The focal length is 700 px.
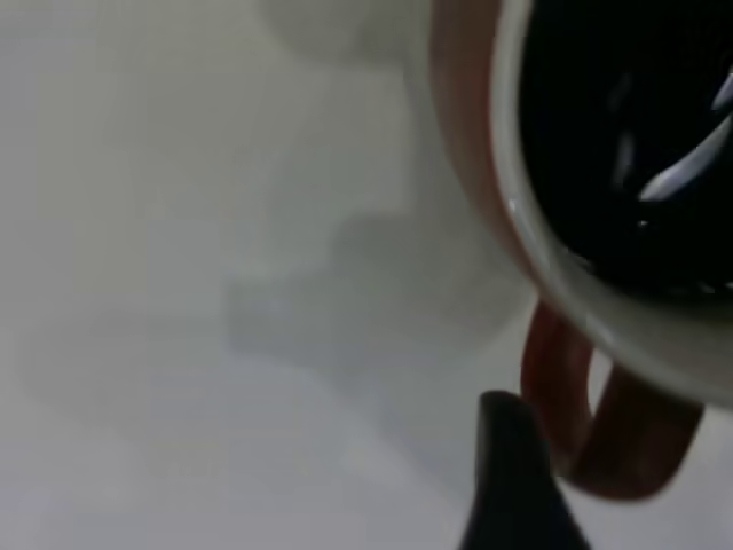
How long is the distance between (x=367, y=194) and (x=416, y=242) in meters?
0.02

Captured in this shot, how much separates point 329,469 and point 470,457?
46 millimetres

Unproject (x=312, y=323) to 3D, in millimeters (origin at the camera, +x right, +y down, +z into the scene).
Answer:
(-19, 12, 210)

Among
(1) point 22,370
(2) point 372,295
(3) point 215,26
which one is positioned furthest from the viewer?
(1) point 22,370

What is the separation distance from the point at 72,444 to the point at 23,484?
0.03m

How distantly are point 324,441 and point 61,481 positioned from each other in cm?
9.3

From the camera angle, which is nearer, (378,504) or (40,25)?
(40,25)

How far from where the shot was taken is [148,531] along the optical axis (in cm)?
24.5

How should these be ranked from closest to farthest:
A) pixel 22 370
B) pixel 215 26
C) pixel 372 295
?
pixel 215 26 < pixel 372 295 < pixel 22 370

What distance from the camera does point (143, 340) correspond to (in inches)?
8.57

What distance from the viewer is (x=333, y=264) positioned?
0.664 feet

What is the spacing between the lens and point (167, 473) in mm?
235

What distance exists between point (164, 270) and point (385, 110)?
0.08 meters

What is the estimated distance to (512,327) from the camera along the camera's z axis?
20.4 centimetres

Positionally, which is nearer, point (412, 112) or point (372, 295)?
point (412, 112)

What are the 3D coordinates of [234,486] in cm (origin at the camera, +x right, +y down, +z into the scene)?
(-4.7, 6.8, 23.5)

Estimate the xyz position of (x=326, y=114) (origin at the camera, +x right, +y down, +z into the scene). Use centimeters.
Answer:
(-1.3, -4.5, 18.7)

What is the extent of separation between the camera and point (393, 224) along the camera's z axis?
0.644 feet

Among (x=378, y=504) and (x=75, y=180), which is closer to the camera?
(x=75, y=180)

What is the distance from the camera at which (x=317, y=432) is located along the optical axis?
8.81 inches

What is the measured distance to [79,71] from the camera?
0.19m

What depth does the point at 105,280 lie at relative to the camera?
0.21 meters

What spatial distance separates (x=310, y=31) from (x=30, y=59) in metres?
0.08
